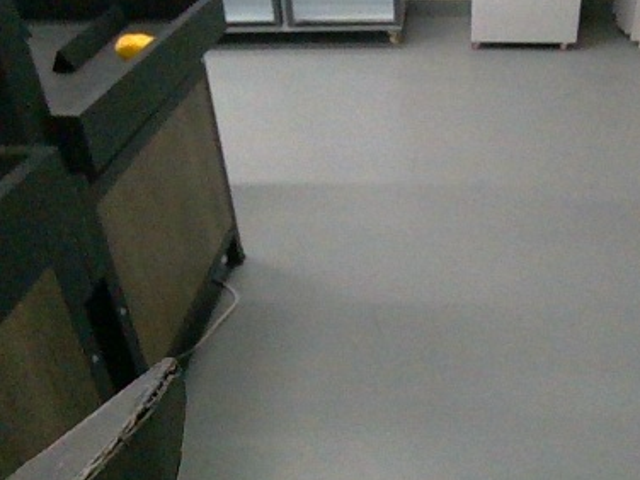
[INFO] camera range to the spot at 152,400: 9.0 centimetres
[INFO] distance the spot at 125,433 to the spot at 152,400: 0.7 centimetres
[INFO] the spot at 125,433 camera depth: 8.4 centimetres
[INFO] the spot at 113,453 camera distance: 8.2 centimetres
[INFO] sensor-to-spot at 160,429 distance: 9.3 centimetres
